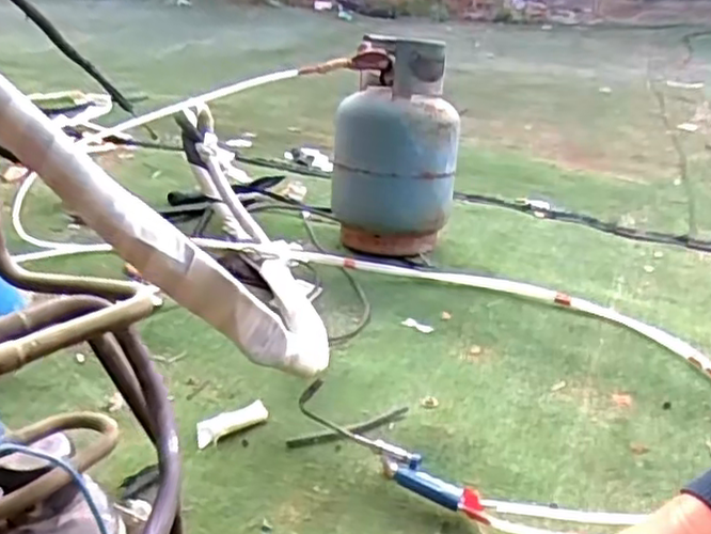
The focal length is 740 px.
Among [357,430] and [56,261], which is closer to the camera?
[357,430]

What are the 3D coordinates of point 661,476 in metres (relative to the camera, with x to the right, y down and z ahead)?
(0.396, 0.272, 0.946)

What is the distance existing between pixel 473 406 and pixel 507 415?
50 millimetres

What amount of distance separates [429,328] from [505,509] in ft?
1.55

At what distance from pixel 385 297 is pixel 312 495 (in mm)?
522

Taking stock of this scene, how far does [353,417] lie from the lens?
1.01 m

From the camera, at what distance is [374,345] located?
1.22 m

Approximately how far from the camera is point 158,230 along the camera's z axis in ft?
2.32

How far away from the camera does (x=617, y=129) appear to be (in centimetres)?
265.6

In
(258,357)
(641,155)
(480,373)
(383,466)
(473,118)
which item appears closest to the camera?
(258,357)

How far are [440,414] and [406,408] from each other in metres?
0.05

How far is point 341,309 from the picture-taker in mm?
1310

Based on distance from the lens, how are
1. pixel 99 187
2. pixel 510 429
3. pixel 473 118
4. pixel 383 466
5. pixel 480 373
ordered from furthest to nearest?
pixel 473 118
pixel 480 373
pixel 510 429
pixel 383 466
pixel 99 187

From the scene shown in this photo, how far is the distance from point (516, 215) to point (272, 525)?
115.6 centimetres

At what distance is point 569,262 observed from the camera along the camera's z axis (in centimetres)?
155.3

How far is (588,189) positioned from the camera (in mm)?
2082

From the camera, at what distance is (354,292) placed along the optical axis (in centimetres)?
136.5

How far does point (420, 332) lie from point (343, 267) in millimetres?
239

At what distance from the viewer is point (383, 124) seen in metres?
1.38

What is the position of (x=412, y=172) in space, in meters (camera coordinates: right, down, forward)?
(0.108, -0.179, 1.400)

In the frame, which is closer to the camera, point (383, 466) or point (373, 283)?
point (383, 466)

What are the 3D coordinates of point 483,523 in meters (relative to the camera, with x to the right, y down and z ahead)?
(0.142, 0.285, 0.824)

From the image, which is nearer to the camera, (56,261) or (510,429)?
(510,429)
